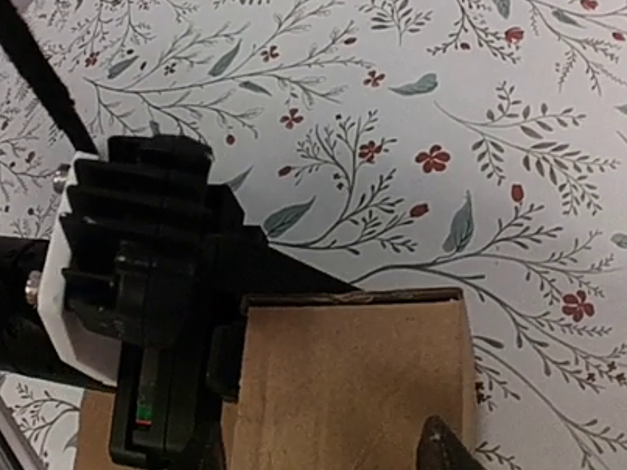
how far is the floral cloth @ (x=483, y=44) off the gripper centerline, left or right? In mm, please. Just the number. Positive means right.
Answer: 99
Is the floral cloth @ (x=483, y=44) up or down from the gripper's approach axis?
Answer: up
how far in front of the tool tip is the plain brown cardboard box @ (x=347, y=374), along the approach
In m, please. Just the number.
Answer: 0.02
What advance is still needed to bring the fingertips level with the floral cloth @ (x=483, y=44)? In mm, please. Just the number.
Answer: 235
